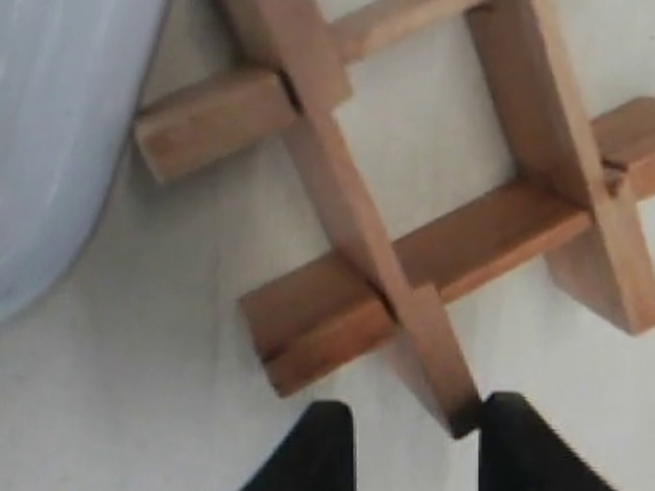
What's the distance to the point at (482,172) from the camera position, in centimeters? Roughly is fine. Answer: I'd estimate 14 cm.
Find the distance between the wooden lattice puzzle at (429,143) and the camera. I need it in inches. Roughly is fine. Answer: Roughly 5 in from the viewpoint.
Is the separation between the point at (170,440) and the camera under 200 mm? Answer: Yes
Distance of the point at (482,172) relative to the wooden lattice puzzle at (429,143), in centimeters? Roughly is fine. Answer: Around 1 cm, point to point.
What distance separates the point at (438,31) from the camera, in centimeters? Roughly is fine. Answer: 13 cm.
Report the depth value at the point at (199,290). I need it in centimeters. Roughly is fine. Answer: Estimated at 13 cm.
